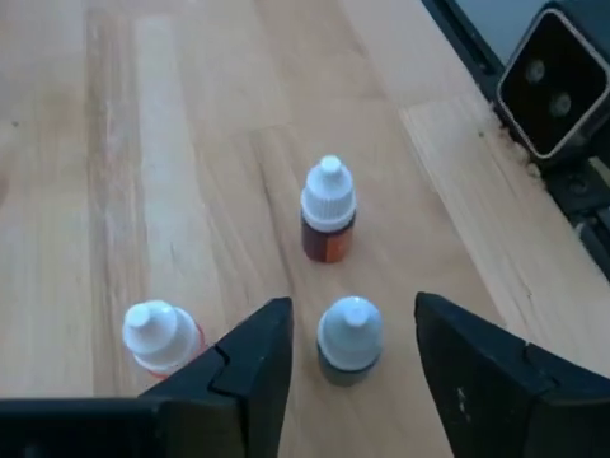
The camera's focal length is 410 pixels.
If I'm looking through this camera, how far away is the spot at pixel [23, 246]? Roughly is fine. Use a full sentence.
Answer:
The distance from the camera to the spot at pixel [23, 246] comes out to 7 inches.
Is it the case that the spot at pixel [89, 26] is closer to the camera than the spot at pixel [52, 304]? True or false?
Answer:
false
What's the straight distance from the spot at pixel [89, 26] over to the spot at pixel [599, 337]? Roughly is fine. Use a full sentence.
Answer:
The distance from the spot at pixel [89, 26] to the spot at pixel [599, 337] is 11 inches.
which is deeper the spot at pixel [80, 61] or the spot at pixel [599, 337]
Use a full sentence.
Answer:
As for the spot at pixel [80, 61] and the spot at pixel [599, 337], the farther away is the spot at pixel [80, 61].
From the spot at pixel [80, 61], how far is the spot at pixel [159, 349]? Roughly is fine. Use a full sentence.
Answer:
The 3D distance between the spot at pixel [80, 61] and the spot at pixel [159, 349] comes to 7 inches.
